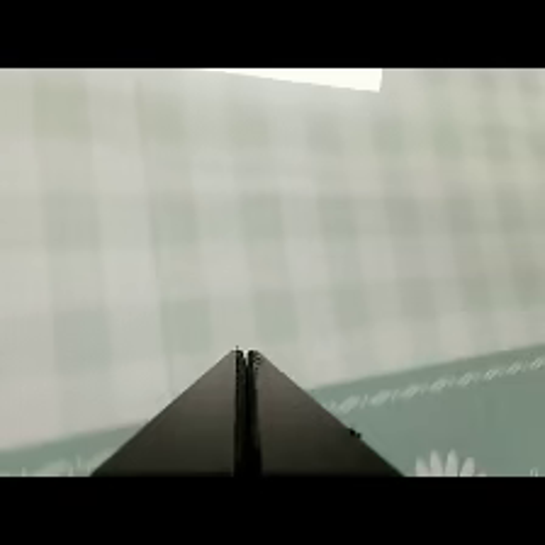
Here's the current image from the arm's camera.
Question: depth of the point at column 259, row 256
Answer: approx. 47.3 cm

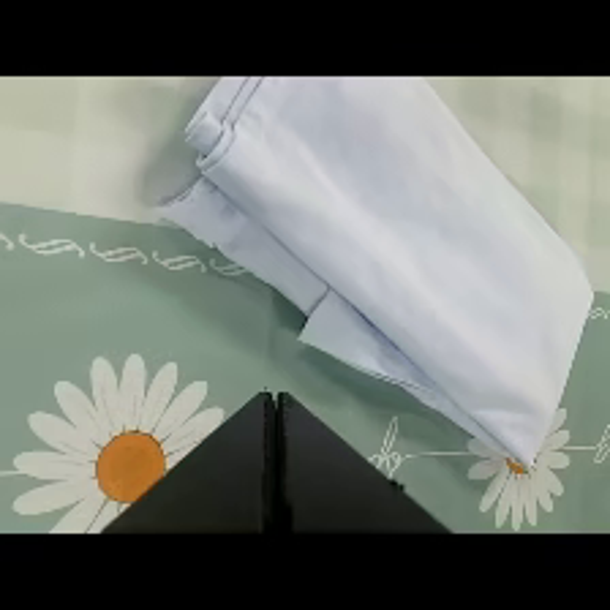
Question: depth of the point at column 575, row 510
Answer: approx. 54.1 cm

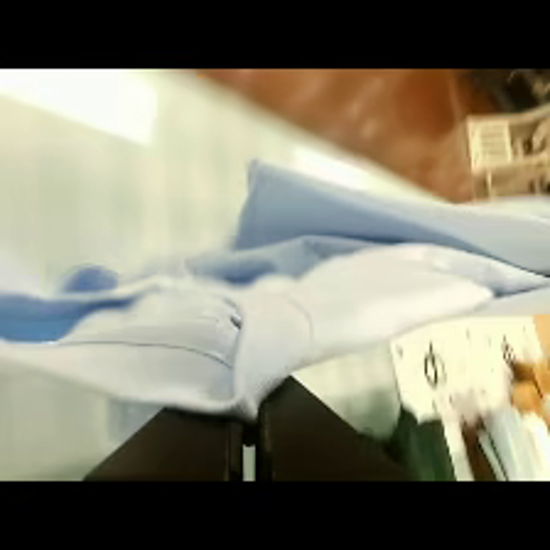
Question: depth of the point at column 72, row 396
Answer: approx. 50.8 cm

